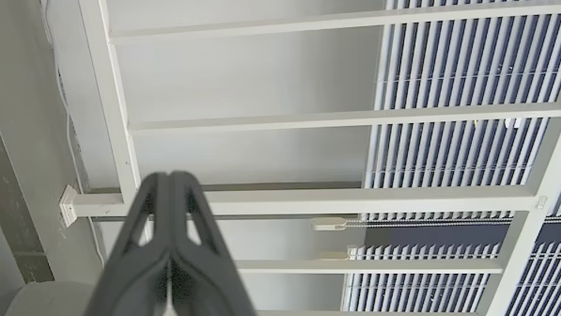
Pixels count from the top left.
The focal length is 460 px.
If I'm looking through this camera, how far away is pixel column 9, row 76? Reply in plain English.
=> The distance from the camera to pixel column 9, row 76 is 72.6 centimeters.
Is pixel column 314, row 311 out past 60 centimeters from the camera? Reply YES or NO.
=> YES
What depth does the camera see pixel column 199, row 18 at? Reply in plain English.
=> The distance between the lens and pixel column 199, row 18 is 99.6 centimeters.
